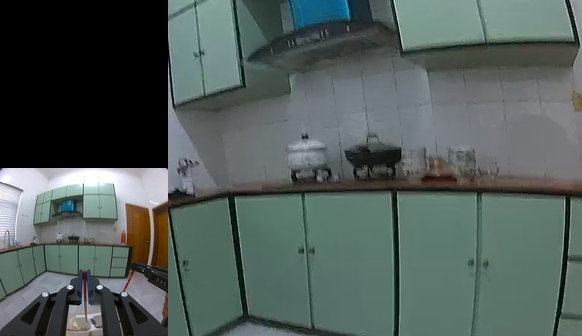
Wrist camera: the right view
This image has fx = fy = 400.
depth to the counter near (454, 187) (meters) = 1.59
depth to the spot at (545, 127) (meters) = 1.93
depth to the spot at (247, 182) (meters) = 2.72
